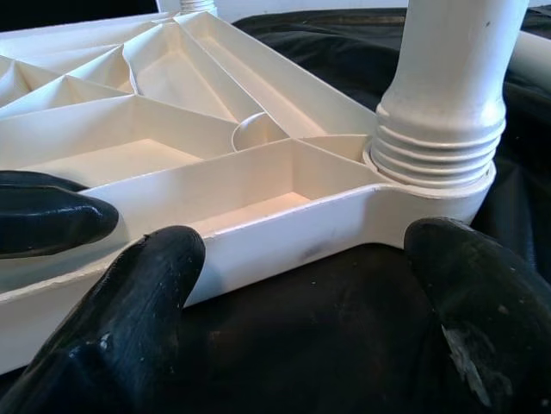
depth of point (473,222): 13.7 cm
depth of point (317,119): 21.0 cm
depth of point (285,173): 15.7 cm
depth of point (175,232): 9.0 cm
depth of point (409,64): 11.1 cm
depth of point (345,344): 10.8 cm
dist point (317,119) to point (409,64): 10.1 cm
